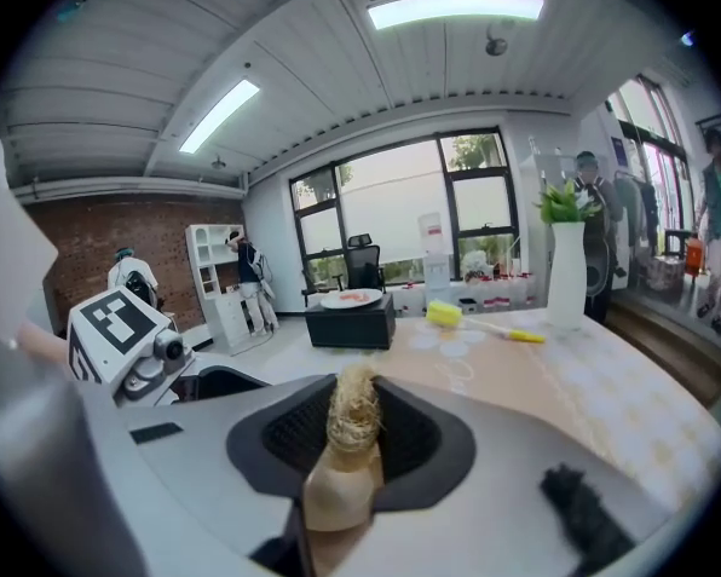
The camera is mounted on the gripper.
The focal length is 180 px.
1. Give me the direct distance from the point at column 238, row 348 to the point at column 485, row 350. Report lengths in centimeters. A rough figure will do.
282 centimeters
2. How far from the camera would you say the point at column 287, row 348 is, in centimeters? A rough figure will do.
46 centimeters
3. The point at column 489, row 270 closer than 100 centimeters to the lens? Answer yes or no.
No
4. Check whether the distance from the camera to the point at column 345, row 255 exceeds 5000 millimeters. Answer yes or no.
No
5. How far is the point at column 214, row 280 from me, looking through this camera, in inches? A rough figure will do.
96 inches
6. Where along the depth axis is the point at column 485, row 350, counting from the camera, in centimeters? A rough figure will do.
31 centimeters
